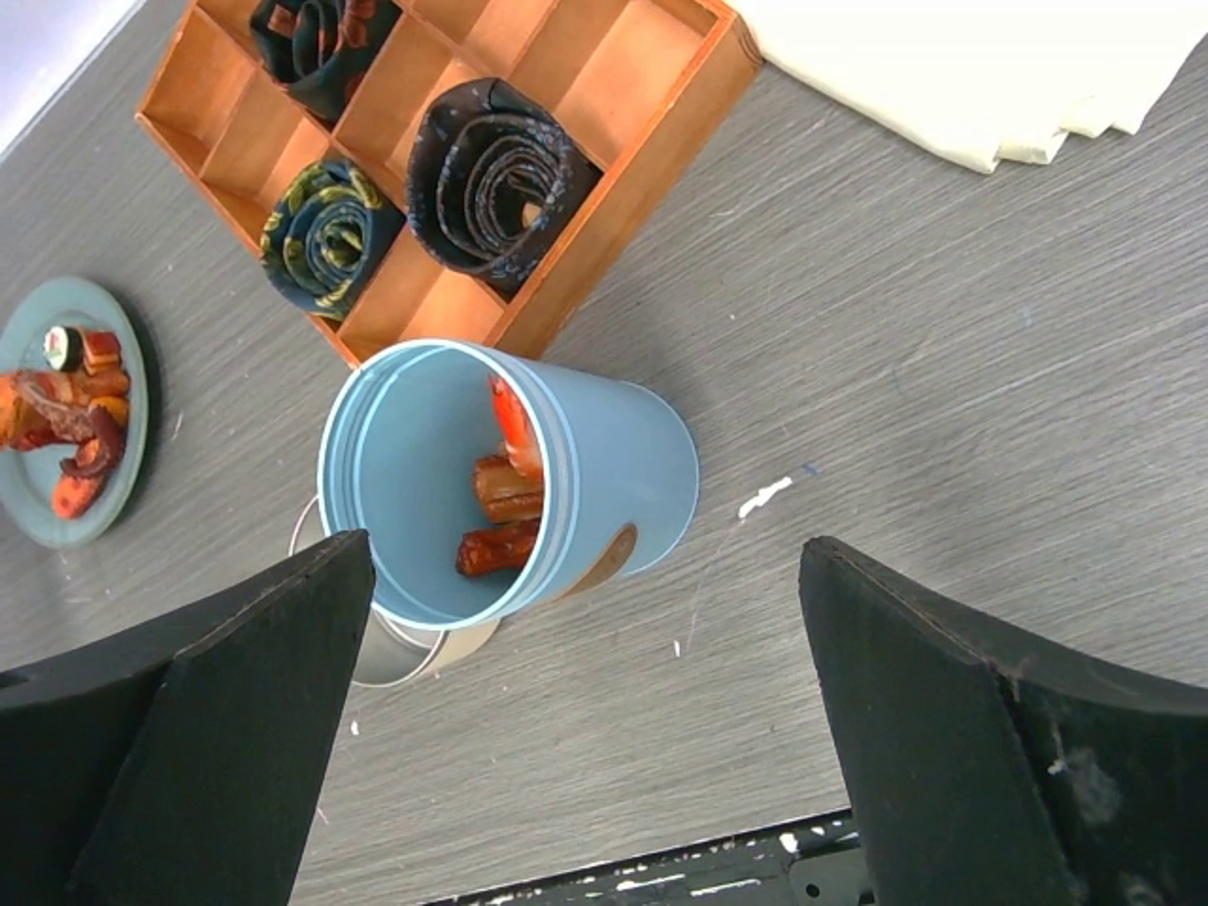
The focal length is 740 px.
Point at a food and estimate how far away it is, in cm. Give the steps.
Pixel: (48, 406)
Opposite edges: (65, 327), (65, 518)
Span in the image = 518 - 327 = 191 px
Actual span: about 14.9 cm
Distance = focal length * actual span / span in the image = 740 * 14.9 / 191 = 57.7 cm
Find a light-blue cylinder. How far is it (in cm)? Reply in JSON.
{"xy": [412, 423], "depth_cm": 31.3}
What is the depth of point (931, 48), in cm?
31.7
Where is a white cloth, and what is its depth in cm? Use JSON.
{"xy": [988, 83], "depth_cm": 30.7}
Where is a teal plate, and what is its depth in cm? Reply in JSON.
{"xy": [68, 301], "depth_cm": 59.5}
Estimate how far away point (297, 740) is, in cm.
11.5
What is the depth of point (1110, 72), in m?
0.290
